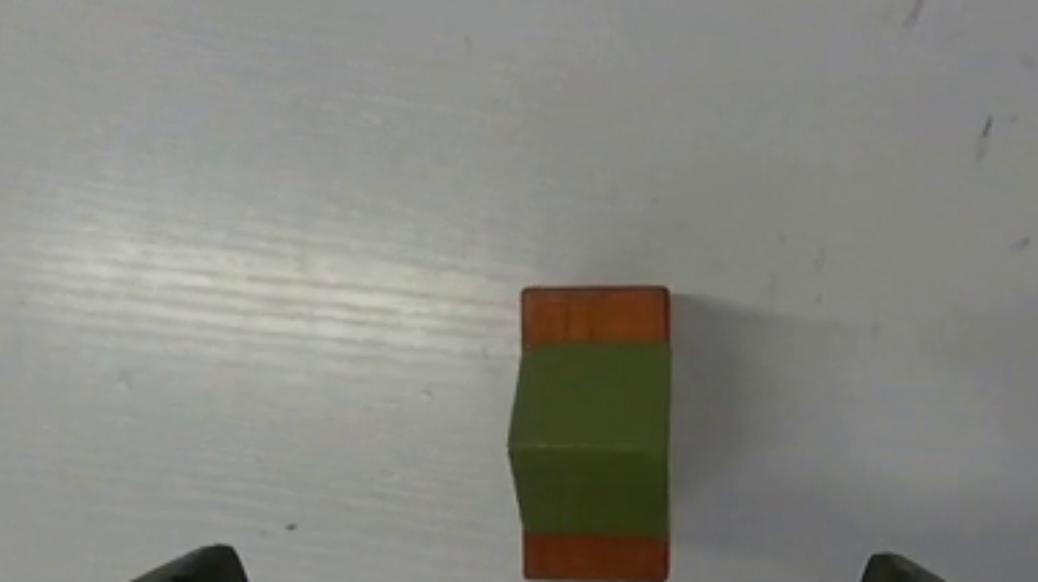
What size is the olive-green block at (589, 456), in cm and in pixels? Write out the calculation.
Real size ≈ 3.7 cm
Opposite edges: (589, 347), (589, 533)
Size in pixels = 533 - 347 = 186 px
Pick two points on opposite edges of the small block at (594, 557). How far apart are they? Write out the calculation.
Real size ≈ 2.9 cm
Opposite edges: (525, 557), (668, 557)
Size in pixels = 668 - 525 = 143 px
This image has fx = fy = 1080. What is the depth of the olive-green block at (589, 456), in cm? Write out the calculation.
Depth = focal length · real size / size in pixels = 1080 · 3.7 / 186 = 21.5 cm
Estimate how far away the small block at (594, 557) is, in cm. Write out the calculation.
Depth = focal length · real size / size in pixels = 1080 · 2.9 / 143 = 21.9 cm
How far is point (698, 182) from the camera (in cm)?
28.5
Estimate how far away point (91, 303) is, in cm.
30.3
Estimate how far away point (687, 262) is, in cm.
28.7
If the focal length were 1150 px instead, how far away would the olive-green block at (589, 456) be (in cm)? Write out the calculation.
Depth = focal length · real size / size in pixels = 1150 · 3.7 / 186 = 22.9 cm
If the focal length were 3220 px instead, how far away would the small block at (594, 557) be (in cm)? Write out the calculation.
Depth = focal length · real size / size in pixels = 3220 · 2.9 / 143 = 65.3 cm
